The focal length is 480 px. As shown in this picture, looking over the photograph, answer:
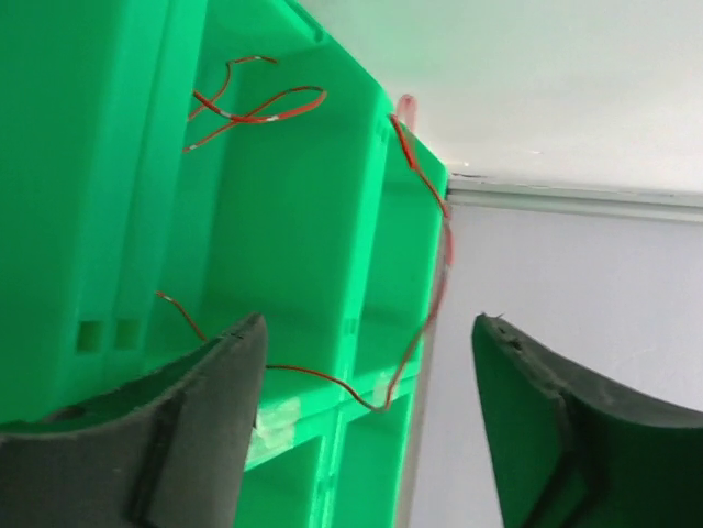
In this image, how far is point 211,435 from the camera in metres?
0.099

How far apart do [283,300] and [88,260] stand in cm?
12.3

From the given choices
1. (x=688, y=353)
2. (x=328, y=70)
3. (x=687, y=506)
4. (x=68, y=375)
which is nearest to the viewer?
(x=687, y=506)

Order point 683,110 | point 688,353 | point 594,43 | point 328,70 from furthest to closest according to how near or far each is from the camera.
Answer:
point 688,353 → point 683,110 → point 594,43 → point 328,70

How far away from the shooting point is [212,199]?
0.234 metres

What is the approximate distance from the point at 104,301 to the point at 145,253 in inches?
0.54

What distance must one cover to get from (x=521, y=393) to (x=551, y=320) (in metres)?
0.599

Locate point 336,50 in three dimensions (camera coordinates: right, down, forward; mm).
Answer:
(-6, -98, 218)

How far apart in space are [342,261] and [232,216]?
2.47 inches

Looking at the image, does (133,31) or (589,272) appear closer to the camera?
(133,31)

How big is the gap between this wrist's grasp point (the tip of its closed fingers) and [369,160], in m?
0.087

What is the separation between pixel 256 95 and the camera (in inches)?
9.18

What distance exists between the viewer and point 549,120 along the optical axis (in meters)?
0.365

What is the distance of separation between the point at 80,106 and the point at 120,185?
0.017m

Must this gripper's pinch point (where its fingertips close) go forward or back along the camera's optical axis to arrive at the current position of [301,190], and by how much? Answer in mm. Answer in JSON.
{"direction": "forward", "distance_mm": 69}

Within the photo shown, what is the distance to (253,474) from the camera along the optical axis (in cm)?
21.5

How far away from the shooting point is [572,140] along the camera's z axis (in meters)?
0.406

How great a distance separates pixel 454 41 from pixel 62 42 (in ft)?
0.698

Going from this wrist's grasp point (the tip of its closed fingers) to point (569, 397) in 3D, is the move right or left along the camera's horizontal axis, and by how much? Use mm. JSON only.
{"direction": "right", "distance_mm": 30}

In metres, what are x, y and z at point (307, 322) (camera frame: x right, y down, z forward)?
(-0.019, 0.026, 0.210)

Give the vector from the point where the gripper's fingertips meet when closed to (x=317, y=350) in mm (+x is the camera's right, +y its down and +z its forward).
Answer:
(-21, 18, 57)

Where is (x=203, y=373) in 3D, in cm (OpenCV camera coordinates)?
(-2.9, 2.2, 9.7)

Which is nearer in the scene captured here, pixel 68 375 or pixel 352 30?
pixel 68 375

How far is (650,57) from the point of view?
0.802ft

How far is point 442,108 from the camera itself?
0.371 metres

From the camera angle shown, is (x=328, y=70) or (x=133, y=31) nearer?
(x=133, y=31)

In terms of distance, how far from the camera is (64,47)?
3.95 inches
